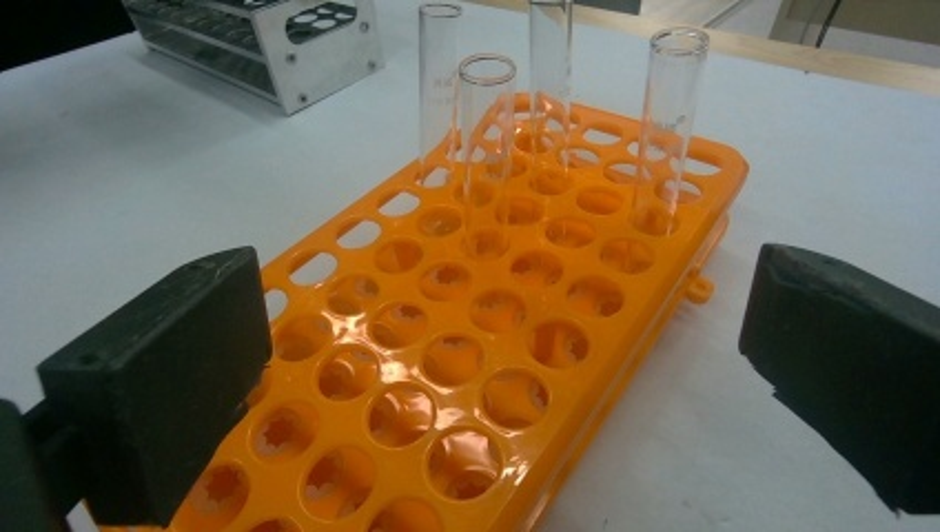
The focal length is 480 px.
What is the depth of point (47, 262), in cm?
26.2
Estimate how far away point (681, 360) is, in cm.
19.2
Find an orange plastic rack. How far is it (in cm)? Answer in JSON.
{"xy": [448, 373], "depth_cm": 14.6}
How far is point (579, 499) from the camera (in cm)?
15.9
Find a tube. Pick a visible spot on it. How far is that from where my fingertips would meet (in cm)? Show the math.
Where the fingertips would meet: pixel (507, 293), depth ≈ 11.2 cm
Tube: pixel (677, 43), depth ≈ 13.1 cm
Ahead = object depth - fingertip depth = 13.1 - 11.2 = 1.9 cm
Right of the fingertips ≈ 4.8 cm
Down from the fingertips ≈ -6.7 cm
Distance = sqrt(ahead^2 + right^2 + down^2) = sqrt(1.9^2 + 4.8^2 + (-6.7)^2) = 8.5 cm
